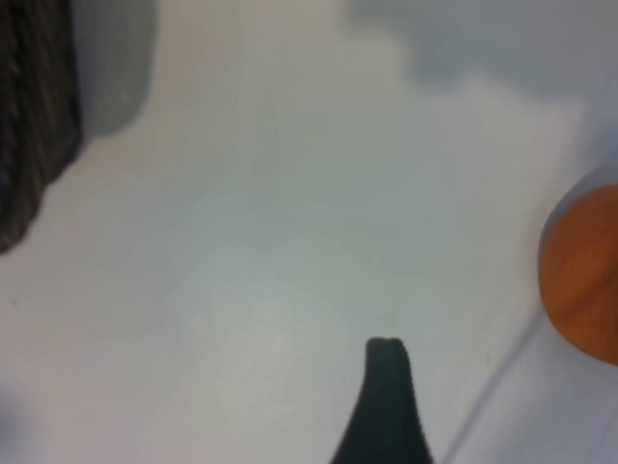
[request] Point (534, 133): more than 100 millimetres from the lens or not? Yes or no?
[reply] yes
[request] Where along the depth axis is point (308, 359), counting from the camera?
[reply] approx. 265 millimetres
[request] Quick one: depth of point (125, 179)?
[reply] approx. 266 millimetres
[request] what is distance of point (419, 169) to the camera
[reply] approx. 257 millimetres
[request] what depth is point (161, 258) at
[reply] approx. 266 millimetres
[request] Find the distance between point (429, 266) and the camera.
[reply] approx. 260 millimetres
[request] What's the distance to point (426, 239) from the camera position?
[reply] approx. 259 millimetres
